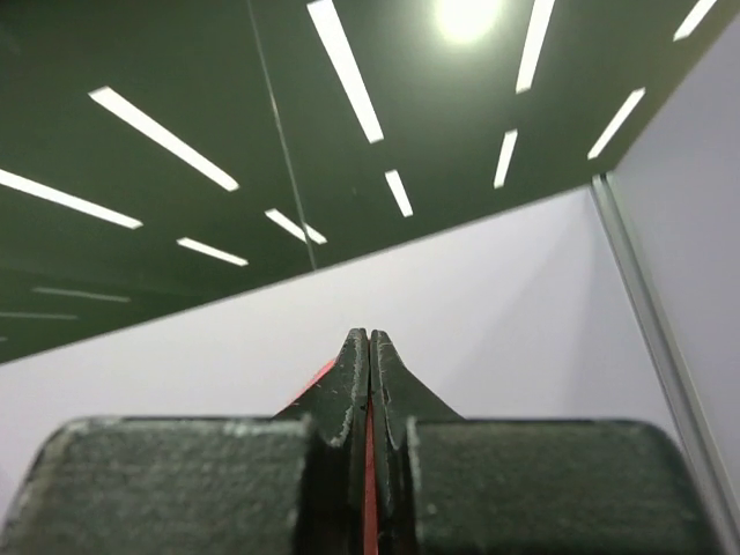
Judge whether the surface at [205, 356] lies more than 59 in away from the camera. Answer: no
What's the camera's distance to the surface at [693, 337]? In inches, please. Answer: 21.1 in.
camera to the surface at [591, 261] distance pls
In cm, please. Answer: Close to 65.5 cm.
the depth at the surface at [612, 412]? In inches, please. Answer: The depth is 24.6 in.
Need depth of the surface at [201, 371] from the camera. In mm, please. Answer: That's 746 mm.
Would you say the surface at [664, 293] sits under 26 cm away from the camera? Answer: no
